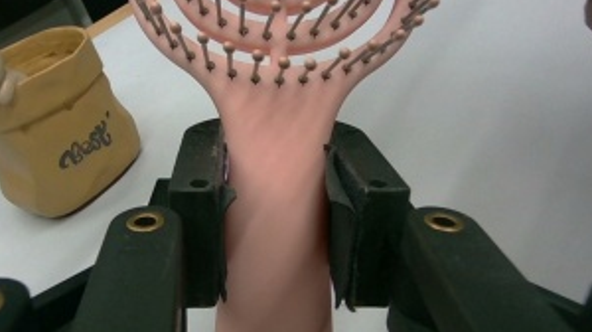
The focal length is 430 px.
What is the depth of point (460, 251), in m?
0.067
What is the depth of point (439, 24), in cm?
30.7
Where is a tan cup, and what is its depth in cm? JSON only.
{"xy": [60, 141], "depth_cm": 21.8}
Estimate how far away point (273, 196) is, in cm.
9.5
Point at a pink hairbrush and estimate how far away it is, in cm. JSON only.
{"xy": [265, 0], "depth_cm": 10.0}
